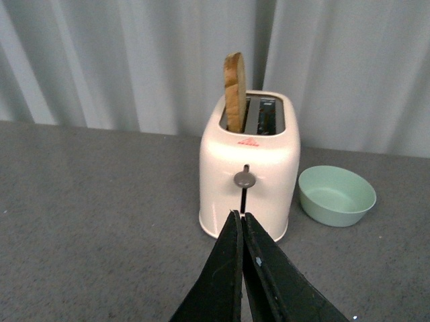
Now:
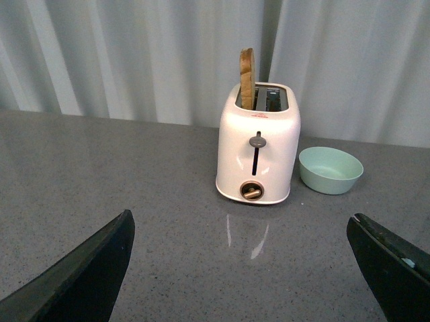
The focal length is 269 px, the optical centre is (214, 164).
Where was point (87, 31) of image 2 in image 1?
[52, 30]
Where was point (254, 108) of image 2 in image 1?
[243, 127]
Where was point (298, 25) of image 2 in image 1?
[297, 20]
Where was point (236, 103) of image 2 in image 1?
[220, 124]
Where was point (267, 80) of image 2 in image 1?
[261, 84]
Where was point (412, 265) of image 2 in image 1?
on the gripper
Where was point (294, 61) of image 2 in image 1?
[293, 62]
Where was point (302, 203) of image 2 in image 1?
[302, 240]
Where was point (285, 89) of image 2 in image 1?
[281, 100]
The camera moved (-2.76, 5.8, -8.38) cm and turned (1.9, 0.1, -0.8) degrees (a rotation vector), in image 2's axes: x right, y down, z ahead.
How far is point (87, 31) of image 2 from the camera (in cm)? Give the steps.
Same point in image 1: (52, 30)
Lens distortion: small
Corrected for the turn = (52, 30) rotated by (-1.9, -0.1, 0.8) degrees = (56, 39)
Shift in x = 56 - 87 = -31 px
Pixels from centre = 56 - 214 = -158 px
Depth = (focal length · move right - pixels from centre · move ahead) / shift = (269 · (-2.76) - (-158) · (-8.38)) / (-31) = (-742.44 - 1324.04) / (-31) = -2066.48 / (-31) = 66.7 cm
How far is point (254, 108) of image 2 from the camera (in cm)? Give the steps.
Same point in image 1: (243, 127)
Lens distortion: small
Corrected for the turn = (243, 127) rotated by (-1.9, -0.1, 0.8) degrees = (243, 136)
Shift in y = 136 - 108 = 28 px
Pixels from centre = 136 - 164 = -28 px
Depth = (focal length · move down - pixels from centre · move ahead) / shift = (269 · 5.8 - (-28) · (-8.38)) / 28 = (1560.2 - 234.64) / 28 = 1325.56 / 28 = 47.3 cm
